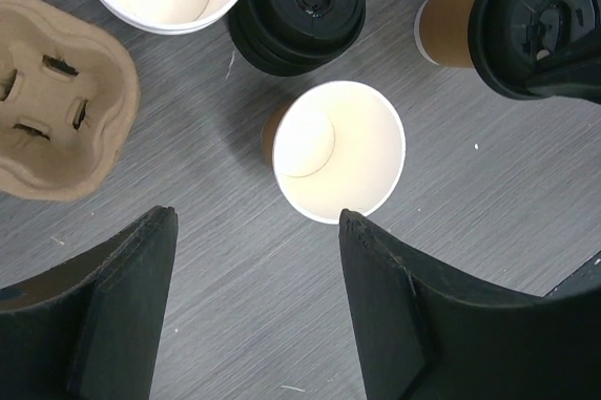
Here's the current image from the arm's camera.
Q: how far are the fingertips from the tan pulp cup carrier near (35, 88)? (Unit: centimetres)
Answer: 19.2 centimeters
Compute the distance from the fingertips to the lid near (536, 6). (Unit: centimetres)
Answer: 21.7 centimeters
